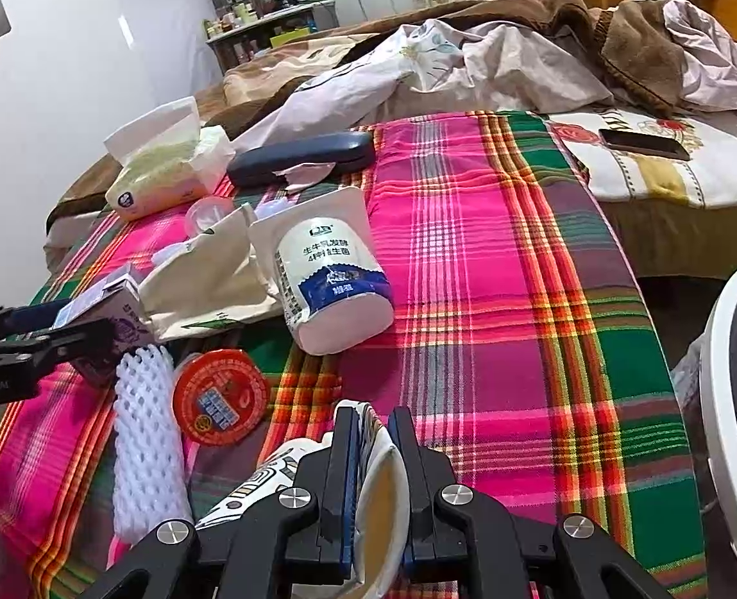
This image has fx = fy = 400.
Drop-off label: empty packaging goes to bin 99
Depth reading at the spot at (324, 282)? 16.9 centimetres
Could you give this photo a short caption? Robot gripper over a cluttered plaid cloth
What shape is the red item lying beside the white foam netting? The red item is round, like a flat disc.
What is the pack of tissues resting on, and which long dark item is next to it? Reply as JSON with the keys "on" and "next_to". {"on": "plaid cloth", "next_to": "dark case"}
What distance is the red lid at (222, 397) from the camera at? 16.4 centimetres
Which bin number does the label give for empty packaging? The label says empty packaging goes to bin 99.
